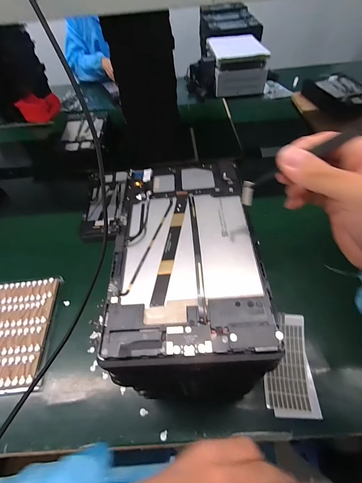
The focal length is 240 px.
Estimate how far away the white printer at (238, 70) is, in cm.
102.0
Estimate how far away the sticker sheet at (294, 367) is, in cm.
38.9
